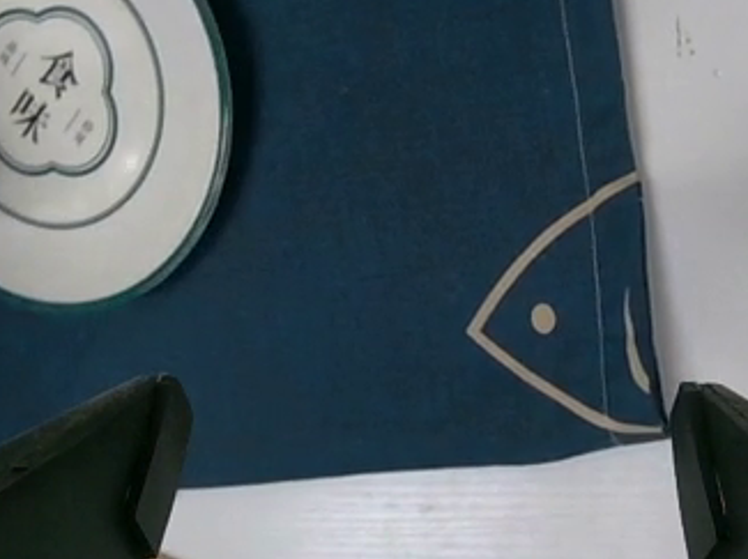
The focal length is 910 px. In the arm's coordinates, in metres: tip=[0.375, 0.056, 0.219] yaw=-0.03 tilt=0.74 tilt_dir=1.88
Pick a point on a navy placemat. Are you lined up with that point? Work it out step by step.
Navy placemat: pixel (410, 291)
Going straight down, the gripper lands at: (605, 246)
Gap right in the picture ~ -0.077 m
Gap up in the picture ~ -0.021 m
Picture right, in the arm's axes = (cos(yaw), sin(yaw)) = (cos(-0.03), sin(-0.03)) = (1.000, -0.030)
Picture up, in the arm's axes = (-sin(yaw), cos(yaw)) = (0.030, 1.000)
Move = gap right * picture right + gap up * picture up = -0.077 * (1.000, -0.030) + (-0.021) * (0.030, 1.000) = (-0.078, -0.019) m
New position = tip + move = (0.375, 0.056) + (-0.078, -0.019) = (0.297, 0.037) m
Distance to move = sqrt((-0.078)**2 + (-0.019)**2) = 0.080 m
Lined up (within 0.02 m)? 0.080 >= 0.02, so no
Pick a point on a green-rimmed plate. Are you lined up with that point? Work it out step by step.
Green-rimmed plate: pixel (54, 90)
Going straight down, the gripper lands at: (605, 246)
Gap right in the picture ~ -0.237 m
Gap up in the picture ~ 0.059 m
Picture right, in the arm's axes = (cos(yaw), sin(yaw)) = (cos(-0.03), sin(-0.03)) = (1.000, -0.030)
Picture up, in the arm's axes = (-sin(yaw), cos(yaw)) = (0.030, 1.000)
Move = gap right * picture right + gap up * picture up = -0.237 * (1.000, -0.030) + 0.059 * (0.030, 1.000) = (-0.235, 0.066) m
New position = tip + move = (0.375, 0.056) + (-0.235, 0.066) = (0.140, 0.122) m
Distance to move = sqrt((-0.235)**2 + 0.066**2) = 0.244 m
Lined up (within 0.02 m)? 0.244 >= 0.02, so no
